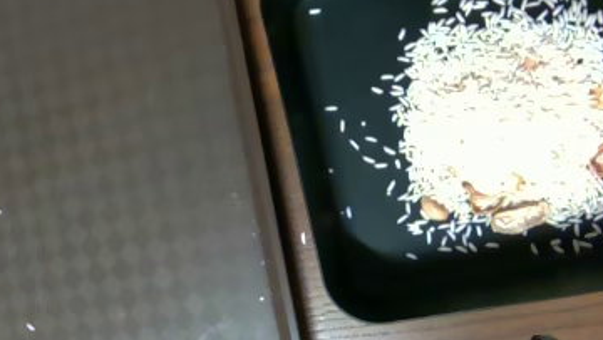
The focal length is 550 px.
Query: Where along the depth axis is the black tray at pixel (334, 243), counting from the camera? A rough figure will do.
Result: 299 millimeters
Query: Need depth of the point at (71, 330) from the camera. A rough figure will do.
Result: 332 millimeters
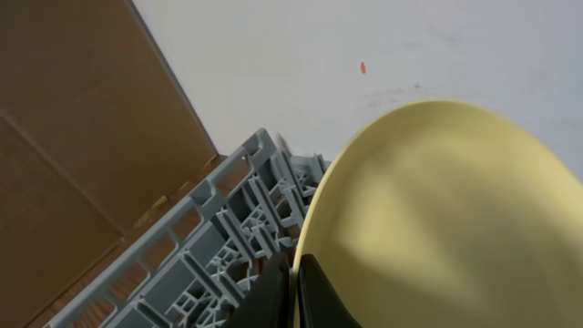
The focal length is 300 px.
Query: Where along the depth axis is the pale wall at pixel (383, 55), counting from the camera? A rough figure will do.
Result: 282 millimeters
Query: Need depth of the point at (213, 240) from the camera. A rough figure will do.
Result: 355 millimeters
